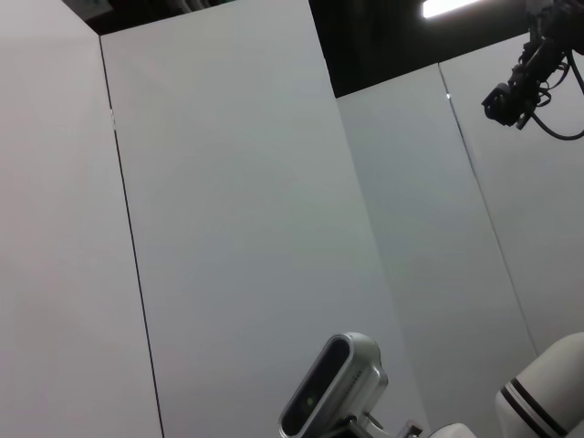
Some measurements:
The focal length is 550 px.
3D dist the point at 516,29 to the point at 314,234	3730 millimeters
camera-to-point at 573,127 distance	1433 millimeters
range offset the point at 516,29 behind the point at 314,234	3079 millimeters
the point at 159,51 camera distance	1028 millimeters
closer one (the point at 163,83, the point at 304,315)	the point at 304,315
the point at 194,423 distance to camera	826 millimeters
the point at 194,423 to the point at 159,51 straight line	652 millimeters
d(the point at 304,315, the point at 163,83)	489 millimeters
